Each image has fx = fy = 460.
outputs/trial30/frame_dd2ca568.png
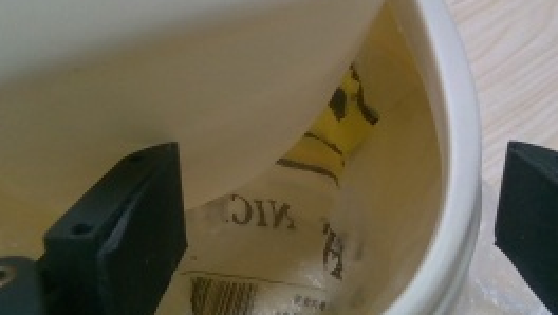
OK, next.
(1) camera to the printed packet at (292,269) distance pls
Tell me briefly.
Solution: About 229 mm from the camera.
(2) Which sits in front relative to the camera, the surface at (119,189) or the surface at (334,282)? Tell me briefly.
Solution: the surface at (119,189)
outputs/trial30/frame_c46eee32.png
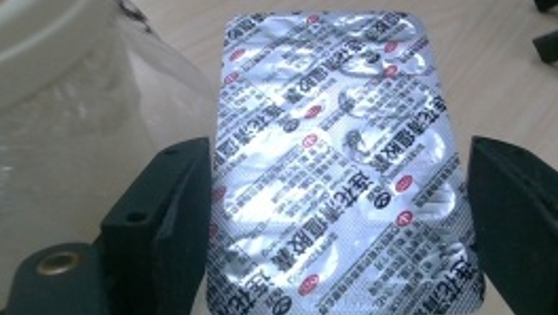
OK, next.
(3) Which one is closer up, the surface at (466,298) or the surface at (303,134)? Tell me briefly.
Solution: The surface at (466,298), I think.
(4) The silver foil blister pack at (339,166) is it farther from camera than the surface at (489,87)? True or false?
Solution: false
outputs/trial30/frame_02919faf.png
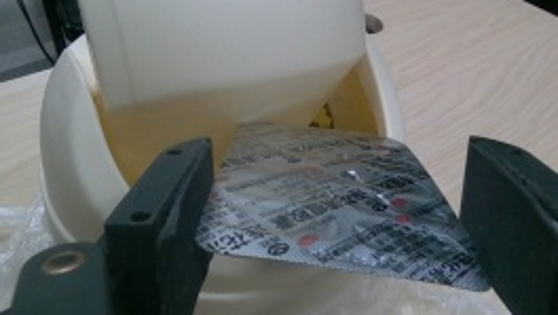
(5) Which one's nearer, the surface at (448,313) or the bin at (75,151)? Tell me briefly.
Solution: The bin at (75,151), by the look of it.
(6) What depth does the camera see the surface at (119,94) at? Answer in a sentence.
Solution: It's about 124 mm away.
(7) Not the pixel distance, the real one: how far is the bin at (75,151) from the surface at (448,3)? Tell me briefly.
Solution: approx 561 mm
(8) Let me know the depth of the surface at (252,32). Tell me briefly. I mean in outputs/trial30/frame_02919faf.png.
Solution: 124 mm.
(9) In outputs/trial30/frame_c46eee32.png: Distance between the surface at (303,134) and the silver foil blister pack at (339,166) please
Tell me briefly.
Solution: Roughly 13 mm.
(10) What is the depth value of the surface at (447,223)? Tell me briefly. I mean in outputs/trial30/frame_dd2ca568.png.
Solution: Roughly 83 mm from the viewpoint.
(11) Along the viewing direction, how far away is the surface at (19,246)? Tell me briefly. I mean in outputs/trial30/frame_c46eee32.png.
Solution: Around 145 mm.
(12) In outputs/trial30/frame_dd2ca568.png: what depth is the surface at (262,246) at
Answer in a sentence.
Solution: That's 238 mm.
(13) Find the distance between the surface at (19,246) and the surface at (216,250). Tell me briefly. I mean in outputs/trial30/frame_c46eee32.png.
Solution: roughly 85 mm
